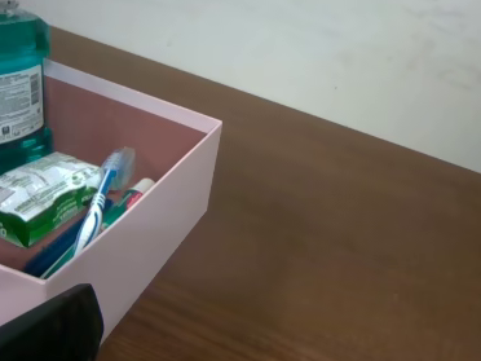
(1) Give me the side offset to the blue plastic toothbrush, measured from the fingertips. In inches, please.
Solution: Left 6.0 inches
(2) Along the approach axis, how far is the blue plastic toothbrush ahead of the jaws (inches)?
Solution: 9.1 inches
